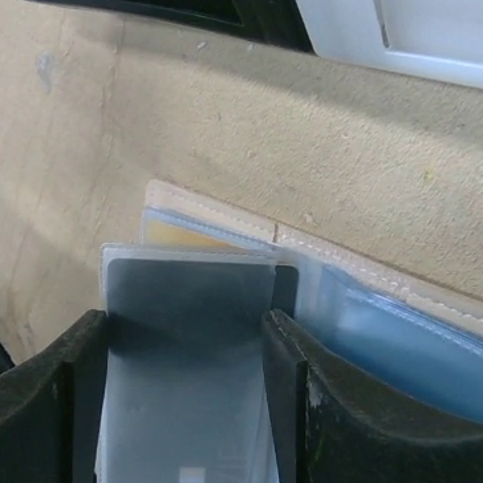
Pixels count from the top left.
How far is the grey translucent card seen at (185, 392) from where the fingertips are?

2 centimeters

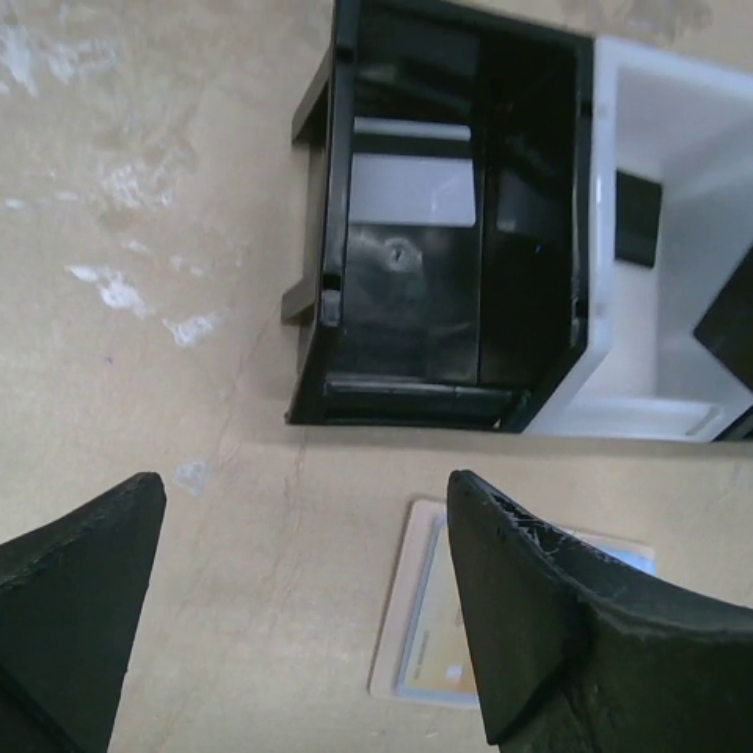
How far is the three-compartment tray seen at (400, 400) from where the fingertips are?

13 centimeters

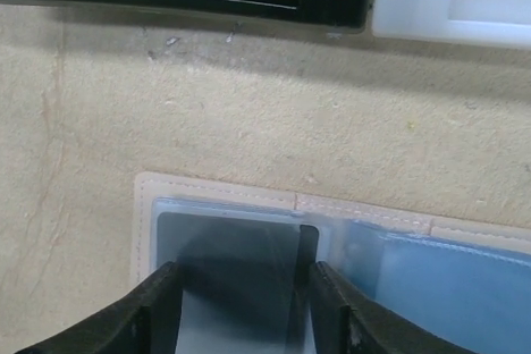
How far is the dark grey card seen at (230, 253) from where the fingertips are?

1 centimeter

